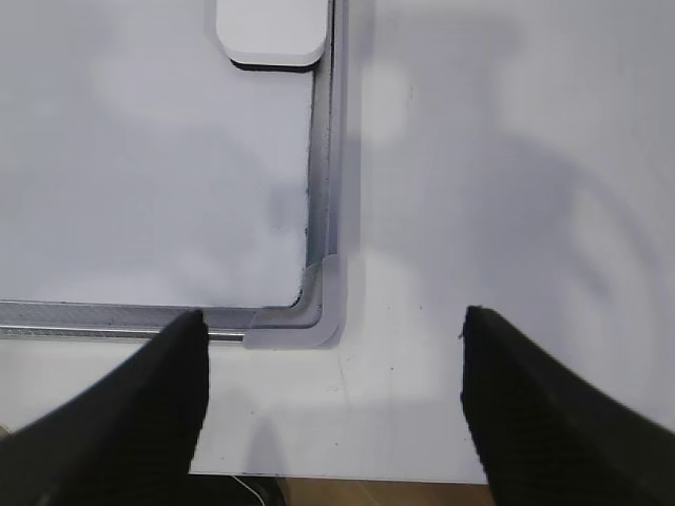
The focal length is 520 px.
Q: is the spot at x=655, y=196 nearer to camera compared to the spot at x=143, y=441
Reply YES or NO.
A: NO
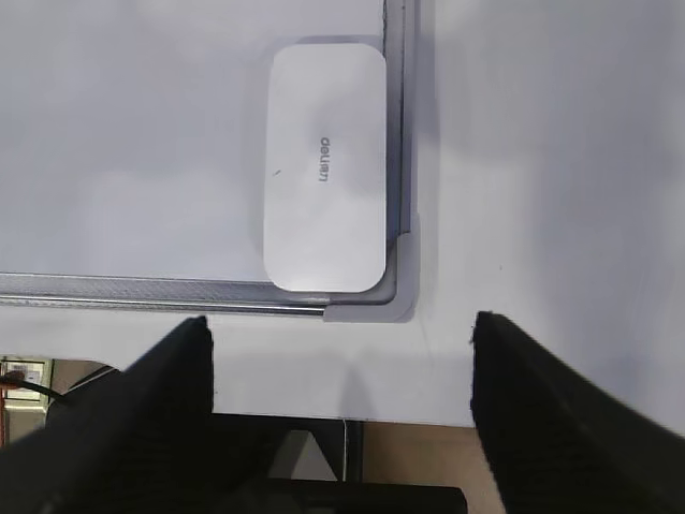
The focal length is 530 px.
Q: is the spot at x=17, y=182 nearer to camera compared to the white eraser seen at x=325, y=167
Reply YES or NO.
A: NO
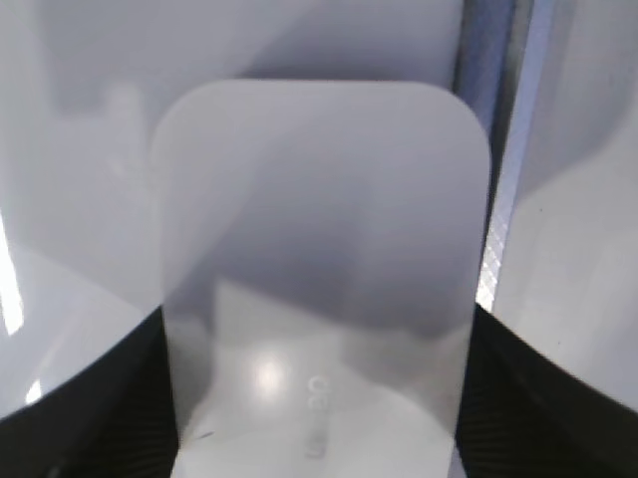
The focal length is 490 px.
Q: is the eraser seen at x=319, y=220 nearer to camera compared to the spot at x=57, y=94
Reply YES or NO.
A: YES
